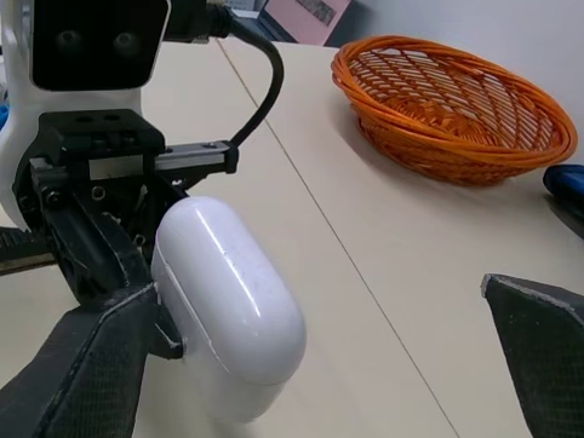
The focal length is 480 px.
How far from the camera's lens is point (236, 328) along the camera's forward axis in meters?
0.105

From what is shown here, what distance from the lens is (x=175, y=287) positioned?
125mm

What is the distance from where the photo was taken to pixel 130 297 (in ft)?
0.293

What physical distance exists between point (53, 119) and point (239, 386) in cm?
13.5

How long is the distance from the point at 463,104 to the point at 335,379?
0.524m

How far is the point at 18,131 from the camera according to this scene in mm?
187

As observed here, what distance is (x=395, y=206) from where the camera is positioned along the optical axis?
508mm

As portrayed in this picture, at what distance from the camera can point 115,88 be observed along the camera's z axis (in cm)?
19.1

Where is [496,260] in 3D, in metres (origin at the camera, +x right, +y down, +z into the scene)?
(0.208, 0.043, 0.479)

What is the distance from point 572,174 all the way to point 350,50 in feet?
1.055

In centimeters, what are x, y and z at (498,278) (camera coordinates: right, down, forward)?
(4.5, 1.3, 10.2)

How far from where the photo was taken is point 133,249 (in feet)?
0.467

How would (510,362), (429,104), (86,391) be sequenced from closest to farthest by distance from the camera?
(86,391), (510,362), (429,104)

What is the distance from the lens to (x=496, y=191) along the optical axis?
0.586 m

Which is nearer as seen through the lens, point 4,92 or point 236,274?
point 236,274

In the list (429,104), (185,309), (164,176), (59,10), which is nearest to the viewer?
(185,309)

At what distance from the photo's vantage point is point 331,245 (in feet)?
1.424

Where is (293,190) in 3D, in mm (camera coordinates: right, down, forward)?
(2, -29, 484)

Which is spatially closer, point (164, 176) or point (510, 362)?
point (510, 362)

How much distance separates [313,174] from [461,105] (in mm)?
319

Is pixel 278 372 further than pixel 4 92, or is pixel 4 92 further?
pixel 4 92

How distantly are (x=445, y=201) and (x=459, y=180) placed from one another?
0.046 metres

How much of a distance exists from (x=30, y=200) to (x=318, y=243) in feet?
0.912
